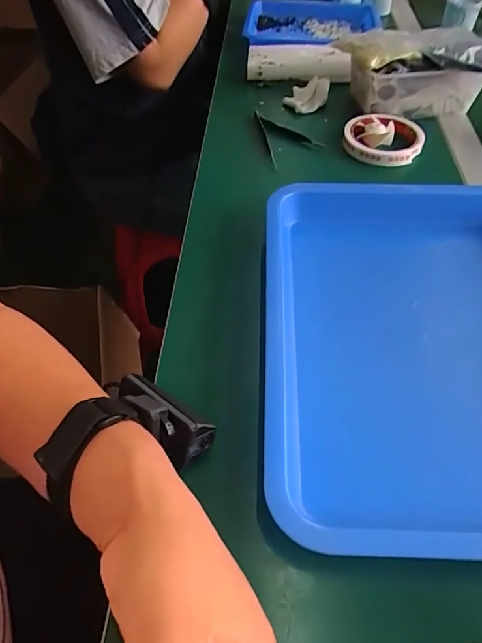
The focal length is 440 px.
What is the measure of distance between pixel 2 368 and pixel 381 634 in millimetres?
273

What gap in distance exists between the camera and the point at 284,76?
0.619m

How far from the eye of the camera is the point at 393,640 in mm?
226

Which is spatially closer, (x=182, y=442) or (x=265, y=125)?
(x=182, y=442)

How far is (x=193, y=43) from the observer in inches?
25.70

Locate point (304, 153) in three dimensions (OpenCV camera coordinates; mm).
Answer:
(76, -200, 525)

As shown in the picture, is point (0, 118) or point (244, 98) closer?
point (244, 98)

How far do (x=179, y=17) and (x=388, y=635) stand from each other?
2.303ft

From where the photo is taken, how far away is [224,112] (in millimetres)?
603

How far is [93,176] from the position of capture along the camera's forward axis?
90.1 cm

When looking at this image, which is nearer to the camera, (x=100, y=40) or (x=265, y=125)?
(x=265, y=125)

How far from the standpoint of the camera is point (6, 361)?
0.943 feet

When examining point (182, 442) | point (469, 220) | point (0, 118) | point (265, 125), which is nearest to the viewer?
point (182, 442)

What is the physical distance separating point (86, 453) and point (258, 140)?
0.429 metres

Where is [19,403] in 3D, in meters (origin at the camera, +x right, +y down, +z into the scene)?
(-0.141, 0.052, 0.280)

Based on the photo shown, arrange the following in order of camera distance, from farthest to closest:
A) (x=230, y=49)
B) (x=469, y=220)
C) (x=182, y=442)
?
1. (x=230, y=49)
2. (x=469, y=220)
3. (x=182, y=442)

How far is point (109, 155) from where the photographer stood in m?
0.837

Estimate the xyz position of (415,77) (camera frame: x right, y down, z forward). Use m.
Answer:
(0.207, -0.289, 0.523)

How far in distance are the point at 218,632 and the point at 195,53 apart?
716 mm

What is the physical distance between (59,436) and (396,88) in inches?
20.86

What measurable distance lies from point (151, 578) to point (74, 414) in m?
0.105

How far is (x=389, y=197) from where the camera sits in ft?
1.374

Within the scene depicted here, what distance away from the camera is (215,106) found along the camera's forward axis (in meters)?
0.614
